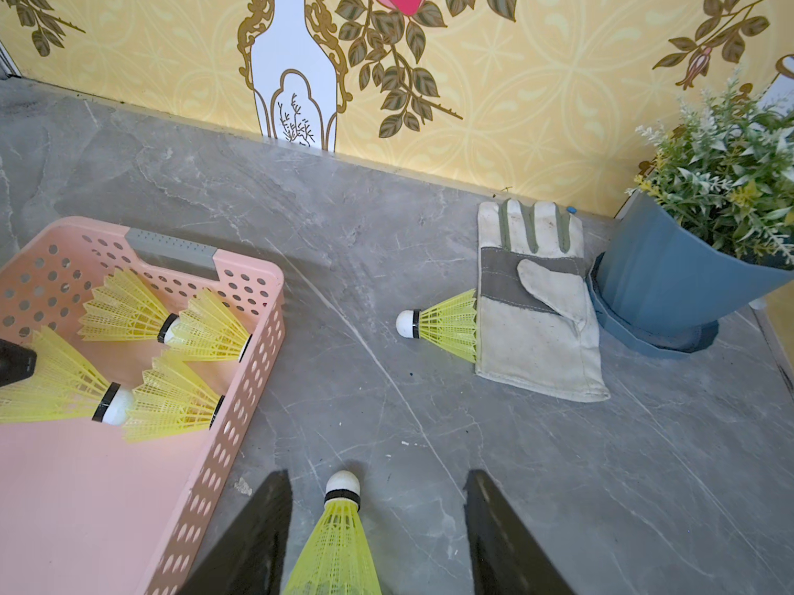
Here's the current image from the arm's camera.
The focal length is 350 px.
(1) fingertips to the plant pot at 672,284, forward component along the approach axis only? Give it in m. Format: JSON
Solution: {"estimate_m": 0.231}
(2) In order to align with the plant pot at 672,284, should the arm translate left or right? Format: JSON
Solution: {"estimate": "right"}
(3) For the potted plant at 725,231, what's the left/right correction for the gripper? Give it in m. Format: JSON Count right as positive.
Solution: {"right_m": 0.306}
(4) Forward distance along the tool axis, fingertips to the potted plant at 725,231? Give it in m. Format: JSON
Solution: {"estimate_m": 0.237}
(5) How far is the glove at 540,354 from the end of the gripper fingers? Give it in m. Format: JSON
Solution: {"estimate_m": 0.319}
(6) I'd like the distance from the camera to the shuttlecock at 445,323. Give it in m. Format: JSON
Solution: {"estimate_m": 0.334}
